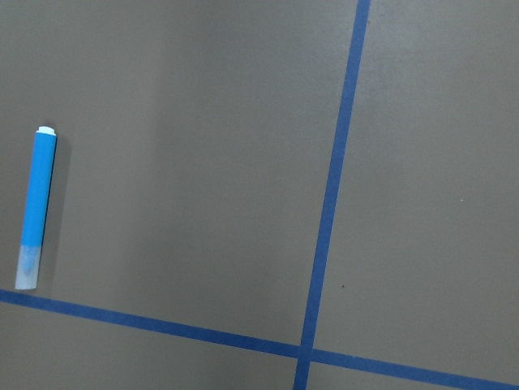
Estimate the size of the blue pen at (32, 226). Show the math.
Real size ≈ 13.4 cm
Edges: (24, 289), (47, 126)
Apparent size = √((47 - 24)² + (289 - 126)²) = 165 px
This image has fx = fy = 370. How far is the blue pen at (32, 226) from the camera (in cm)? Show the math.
Distance = focal length · real size / apparent size = 370 · 13.4 / 165 = 30.0 cm
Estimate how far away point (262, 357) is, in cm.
29.7
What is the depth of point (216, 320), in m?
0.301
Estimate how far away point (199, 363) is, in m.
0.300
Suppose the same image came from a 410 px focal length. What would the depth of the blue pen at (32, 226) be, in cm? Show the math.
Distance = focal length · real size / apparent size = 410 · 13.4 / 165 = 33.3 cm
